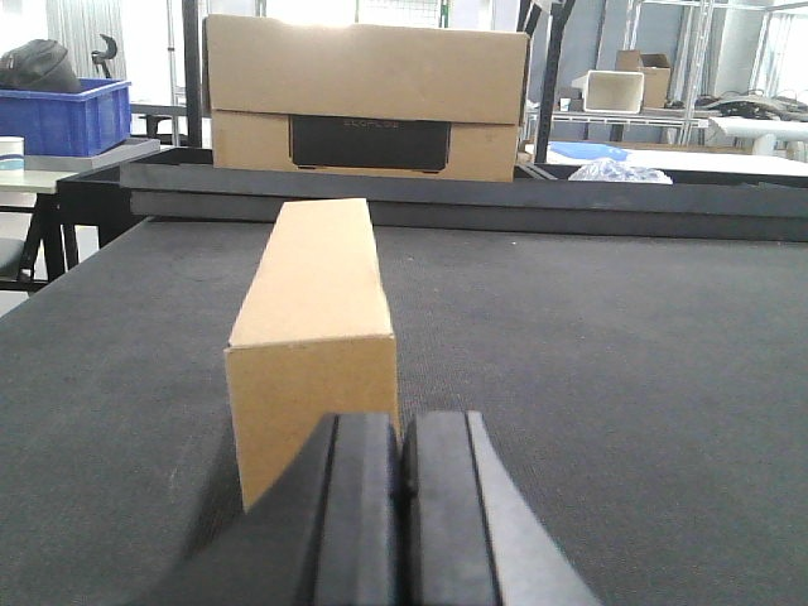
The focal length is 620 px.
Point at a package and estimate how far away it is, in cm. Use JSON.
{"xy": [316, 335], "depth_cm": 19.9}
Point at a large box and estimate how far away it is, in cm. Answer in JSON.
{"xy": [365, 95], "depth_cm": 93.8}
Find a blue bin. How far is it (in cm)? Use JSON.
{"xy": [63, 115], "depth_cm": 152.0}
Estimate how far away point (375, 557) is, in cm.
7.6
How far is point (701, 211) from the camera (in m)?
0.988
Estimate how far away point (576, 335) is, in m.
0.614
